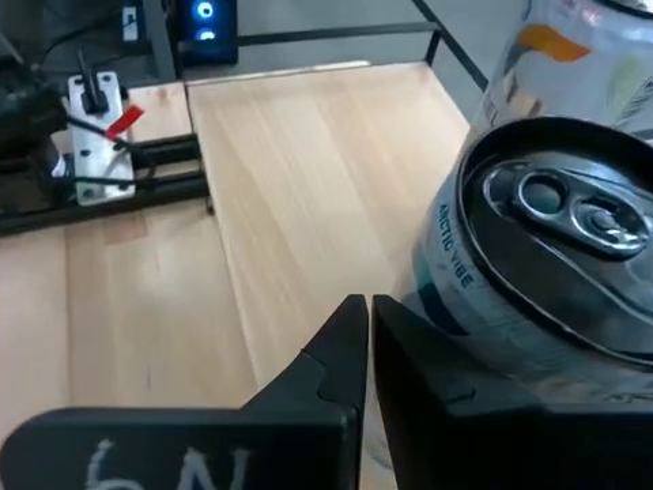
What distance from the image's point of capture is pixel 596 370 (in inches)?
3.37

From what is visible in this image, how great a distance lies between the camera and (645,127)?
194.9 cm

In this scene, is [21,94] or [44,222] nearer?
[21,94]

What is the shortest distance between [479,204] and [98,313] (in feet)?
1.184

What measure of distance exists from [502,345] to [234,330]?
31.0 cm

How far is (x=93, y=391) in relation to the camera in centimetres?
33.8

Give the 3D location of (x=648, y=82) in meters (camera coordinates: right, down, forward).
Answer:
(0.108, -0.055, 0.145)

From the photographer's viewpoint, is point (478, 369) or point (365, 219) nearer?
point (478, 369)

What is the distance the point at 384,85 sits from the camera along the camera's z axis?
34.7cm

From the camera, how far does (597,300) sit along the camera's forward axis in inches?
3.44

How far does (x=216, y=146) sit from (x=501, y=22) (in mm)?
2567

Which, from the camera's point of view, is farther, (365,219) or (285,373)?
(365,219)

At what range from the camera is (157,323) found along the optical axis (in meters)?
0.373

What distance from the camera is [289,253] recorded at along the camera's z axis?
0.830ft

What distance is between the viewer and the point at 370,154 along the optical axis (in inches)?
11.94

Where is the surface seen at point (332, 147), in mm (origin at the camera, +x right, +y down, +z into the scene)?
(4, -67, 303)

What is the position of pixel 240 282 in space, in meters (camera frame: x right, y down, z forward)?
(-0.047, 0.020, 0.241)

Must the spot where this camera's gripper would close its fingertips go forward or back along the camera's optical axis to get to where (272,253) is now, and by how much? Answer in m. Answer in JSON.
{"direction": "forward", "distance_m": 0.143}

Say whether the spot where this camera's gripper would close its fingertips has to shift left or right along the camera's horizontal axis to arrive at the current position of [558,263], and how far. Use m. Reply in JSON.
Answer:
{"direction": "right", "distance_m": 0.036}

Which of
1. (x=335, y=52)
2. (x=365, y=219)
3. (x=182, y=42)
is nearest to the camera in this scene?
(x=365, y=219)

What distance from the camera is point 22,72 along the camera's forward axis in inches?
12.60

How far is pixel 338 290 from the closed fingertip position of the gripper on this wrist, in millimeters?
134

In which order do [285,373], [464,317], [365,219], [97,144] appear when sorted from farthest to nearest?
[97,144], [365,219], [464,317], [285,373]

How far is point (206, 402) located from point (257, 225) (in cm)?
16.3

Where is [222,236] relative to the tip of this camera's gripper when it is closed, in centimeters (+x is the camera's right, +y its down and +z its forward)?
(-7.3, -2.3, 14.8)

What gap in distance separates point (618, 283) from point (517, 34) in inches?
4.40
